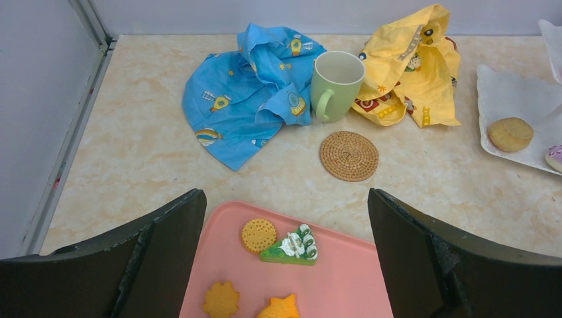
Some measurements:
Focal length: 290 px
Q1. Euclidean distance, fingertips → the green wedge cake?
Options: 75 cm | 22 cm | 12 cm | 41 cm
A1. 22 cm

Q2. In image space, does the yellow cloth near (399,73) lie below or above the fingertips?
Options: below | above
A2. above

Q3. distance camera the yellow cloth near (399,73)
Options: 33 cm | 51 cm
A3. 51 cm

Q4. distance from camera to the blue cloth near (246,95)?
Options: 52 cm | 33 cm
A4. 52 cm

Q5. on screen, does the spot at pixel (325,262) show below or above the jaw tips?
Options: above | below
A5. below

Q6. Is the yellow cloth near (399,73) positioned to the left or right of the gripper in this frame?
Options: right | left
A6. right

